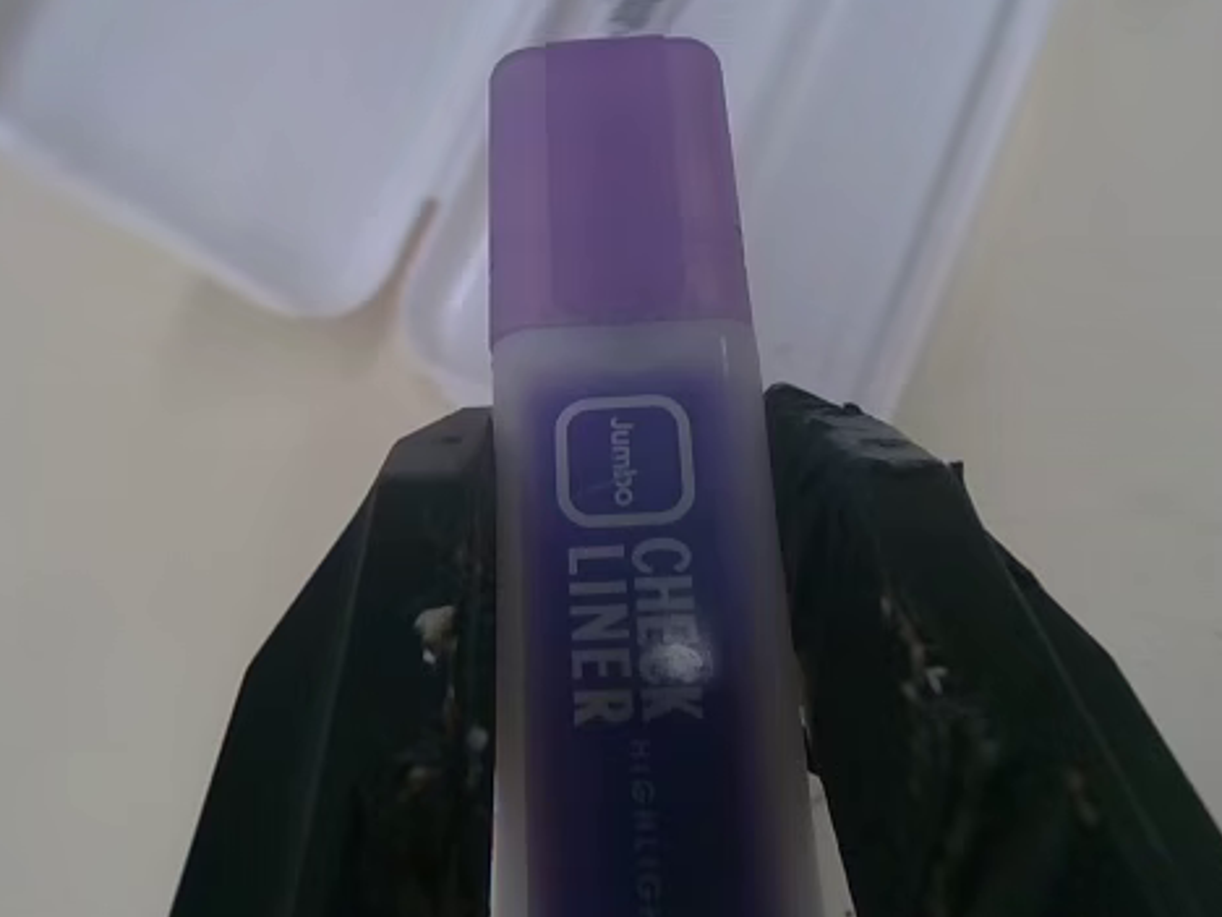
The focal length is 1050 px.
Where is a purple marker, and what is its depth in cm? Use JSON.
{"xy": [654, 826], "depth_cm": 7.6}
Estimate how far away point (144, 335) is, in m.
0.227
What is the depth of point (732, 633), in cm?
8.0
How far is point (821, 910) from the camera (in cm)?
7.6
